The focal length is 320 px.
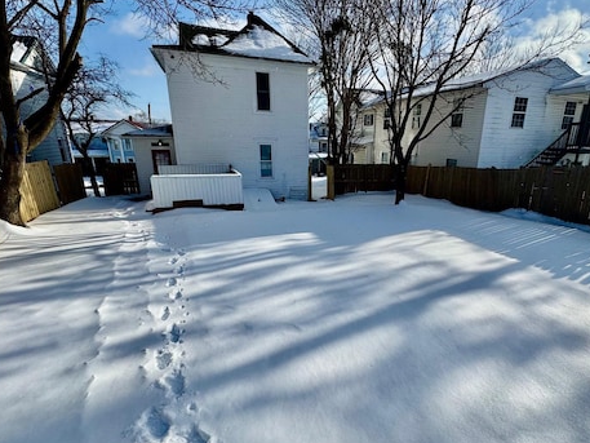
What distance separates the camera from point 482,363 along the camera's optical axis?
2.47m

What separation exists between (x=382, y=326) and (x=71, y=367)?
105 inches

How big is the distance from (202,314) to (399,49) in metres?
9.95

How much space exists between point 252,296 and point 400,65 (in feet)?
30.7

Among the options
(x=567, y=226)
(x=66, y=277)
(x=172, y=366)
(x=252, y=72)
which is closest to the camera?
(x=172, y=366)

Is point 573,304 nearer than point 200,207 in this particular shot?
Yes

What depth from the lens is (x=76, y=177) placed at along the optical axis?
14383 mm

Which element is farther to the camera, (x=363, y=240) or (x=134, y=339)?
(x=363, y=240)

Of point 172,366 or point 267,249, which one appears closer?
point 172,366

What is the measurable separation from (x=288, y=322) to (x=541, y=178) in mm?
8486

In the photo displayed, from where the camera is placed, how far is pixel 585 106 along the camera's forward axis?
14.9 metres

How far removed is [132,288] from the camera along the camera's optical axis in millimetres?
4265

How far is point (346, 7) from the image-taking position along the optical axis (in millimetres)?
14027

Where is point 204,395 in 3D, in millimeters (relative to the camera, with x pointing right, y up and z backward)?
(-632, -1263, -2352)

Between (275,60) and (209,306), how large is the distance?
1186 centimetres

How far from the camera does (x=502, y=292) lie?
3.65m

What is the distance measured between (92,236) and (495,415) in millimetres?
7609

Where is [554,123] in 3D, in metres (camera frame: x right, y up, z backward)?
(13.39, 5.05, -15.30)

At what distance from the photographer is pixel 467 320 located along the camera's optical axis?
10.1 ft

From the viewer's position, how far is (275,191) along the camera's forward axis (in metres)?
14.3

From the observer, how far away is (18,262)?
544cm

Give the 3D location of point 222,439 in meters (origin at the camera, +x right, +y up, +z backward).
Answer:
(-0.43, -1.34, -1.96)

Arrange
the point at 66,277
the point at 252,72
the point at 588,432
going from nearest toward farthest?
the point at 588,432 → the point at 66,277 → the point at 252,72
